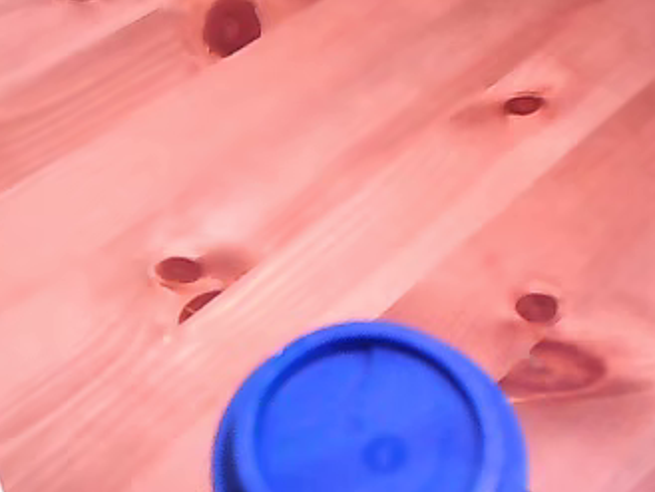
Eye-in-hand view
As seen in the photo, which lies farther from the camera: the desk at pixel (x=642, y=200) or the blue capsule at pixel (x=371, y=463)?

The desk is further.

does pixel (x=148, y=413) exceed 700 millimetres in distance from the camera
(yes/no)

No.

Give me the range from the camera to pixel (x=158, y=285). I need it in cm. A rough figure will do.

Close to 32 centimetres.

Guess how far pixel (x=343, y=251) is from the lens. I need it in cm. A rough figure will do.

Pixel (x=343, y=251) sits about 33 centimetres away.

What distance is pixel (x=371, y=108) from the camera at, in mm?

Somewhere near 382 millimetres.

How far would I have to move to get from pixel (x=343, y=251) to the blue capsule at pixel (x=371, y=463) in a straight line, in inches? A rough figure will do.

approx 10 inches

